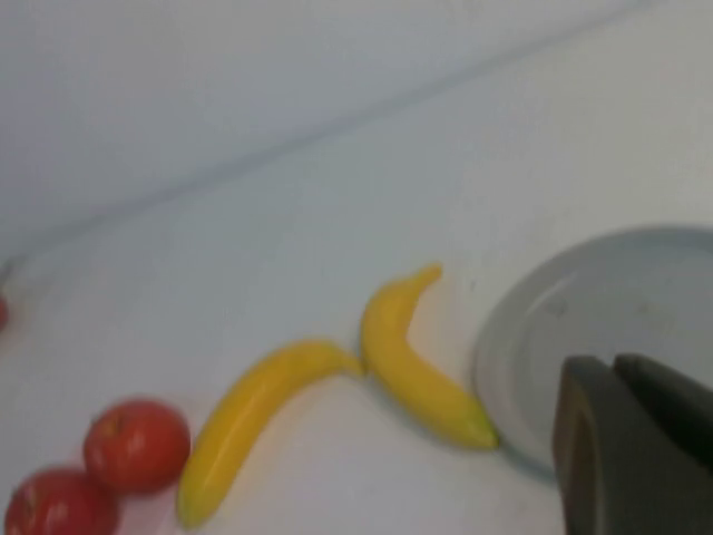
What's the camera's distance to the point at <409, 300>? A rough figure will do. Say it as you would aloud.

fifty-five centimetres

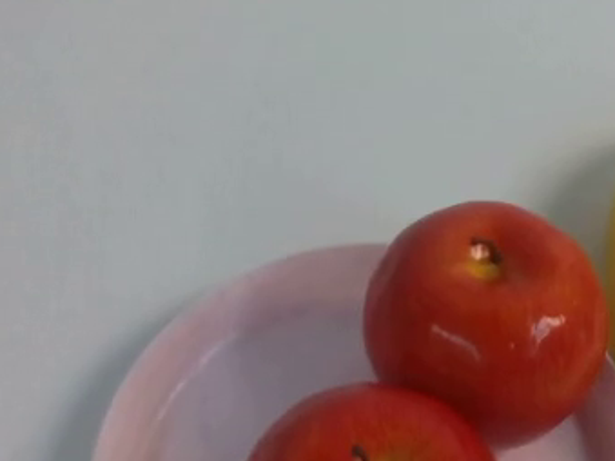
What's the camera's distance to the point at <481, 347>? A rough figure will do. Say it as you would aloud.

thirty-one centimetres

